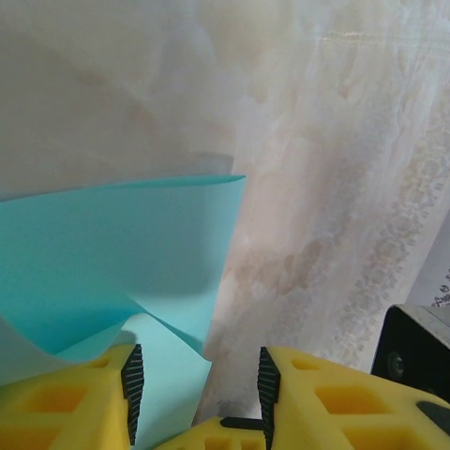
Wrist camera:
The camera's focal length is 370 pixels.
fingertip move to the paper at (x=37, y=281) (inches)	left 1.2, up 1.3, back 0.5
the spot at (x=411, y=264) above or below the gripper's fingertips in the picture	above
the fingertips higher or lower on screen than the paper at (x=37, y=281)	lower
